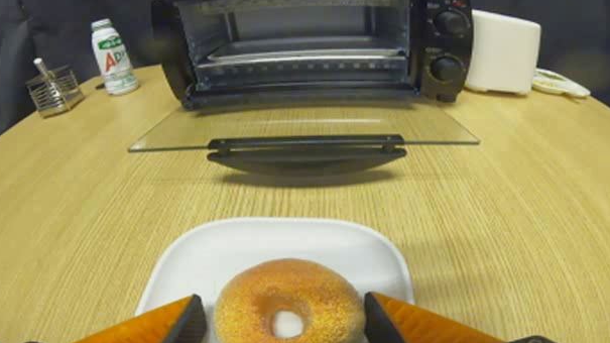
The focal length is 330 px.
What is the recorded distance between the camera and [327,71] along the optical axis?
1.240 ft

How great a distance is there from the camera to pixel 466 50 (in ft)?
1.039

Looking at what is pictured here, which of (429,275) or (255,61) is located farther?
(255,61)

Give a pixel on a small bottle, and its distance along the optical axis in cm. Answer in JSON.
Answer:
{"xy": [113, 55], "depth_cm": 51.4}

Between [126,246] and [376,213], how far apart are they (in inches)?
6.99

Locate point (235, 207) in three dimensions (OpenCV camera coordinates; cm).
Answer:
(-5.1, 3.0, 23.6)

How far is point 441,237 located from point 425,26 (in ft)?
0.836

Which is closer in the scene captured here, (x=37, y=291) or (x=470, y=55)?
(x=37, y=291)

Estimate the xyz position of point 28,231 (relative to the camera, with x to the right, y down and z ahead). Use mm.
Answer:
(-249, 58, 216)

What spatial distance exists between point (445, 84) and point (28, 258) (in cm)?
46.2

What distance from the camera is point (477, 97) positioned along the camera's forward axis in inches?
16.51

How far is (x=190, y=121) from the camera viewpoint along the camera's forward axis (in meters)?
0.387

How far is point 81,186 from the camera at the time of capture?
0.277 m

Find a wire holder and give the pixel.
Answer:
(54, 89)

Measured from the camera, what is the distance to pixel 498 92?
0.440 m

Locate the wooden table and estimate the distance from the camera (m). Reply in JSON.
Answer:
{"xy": [34, 215], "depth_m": 0.238}

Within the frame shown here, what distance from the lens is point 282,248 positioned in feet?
0.632

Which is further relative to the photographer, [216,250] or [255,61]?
[255,61]

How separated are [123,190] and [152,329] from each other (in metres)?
0.197

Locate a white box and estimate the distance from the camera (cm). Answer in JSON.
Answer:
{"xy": [503, 52], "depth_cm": 37.2}

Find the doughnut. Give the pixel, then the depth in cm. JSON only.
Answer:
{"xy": [287, 315], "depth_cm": 13.6}

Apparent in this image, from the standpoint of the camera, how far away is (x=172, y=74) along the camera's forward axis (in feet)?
1.210

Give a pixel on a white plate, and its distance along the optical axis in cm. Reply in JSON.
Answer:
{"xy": [275, 241], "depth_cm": 19.8}
